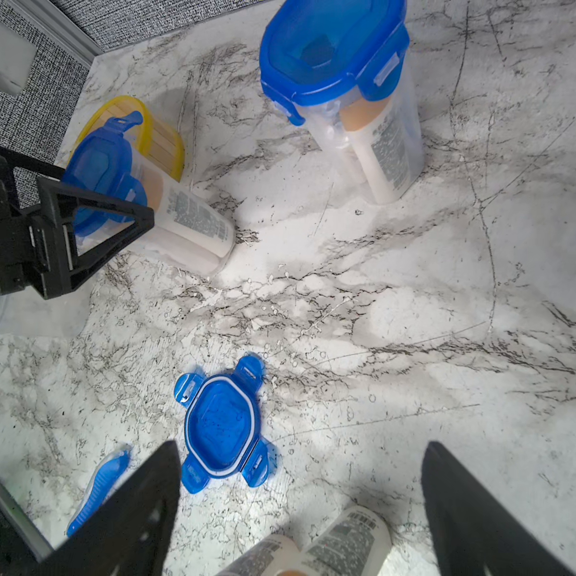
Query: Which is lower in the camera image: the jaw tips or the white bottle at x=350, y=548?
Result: The white bottle at x=350, y=548 is lower in the camera image.
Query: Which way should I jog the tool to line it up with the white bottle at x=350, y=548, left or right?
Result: For the white bottle at x=350, y=548, it's right.
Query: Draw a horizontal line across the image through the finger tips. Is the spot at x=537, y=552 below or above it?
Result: The spot at x=537, y=552 appears below the finger tips in the image.
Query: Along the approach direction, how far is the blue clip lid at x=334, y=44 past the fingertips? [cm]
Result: Close to 15.3cm.
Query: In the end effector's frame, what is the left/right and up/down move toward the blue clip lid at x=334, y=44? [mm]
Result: Move 16mm right and 117mm up.
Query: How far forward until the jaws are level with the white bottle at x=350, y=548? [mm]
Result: Looks like 41mm.
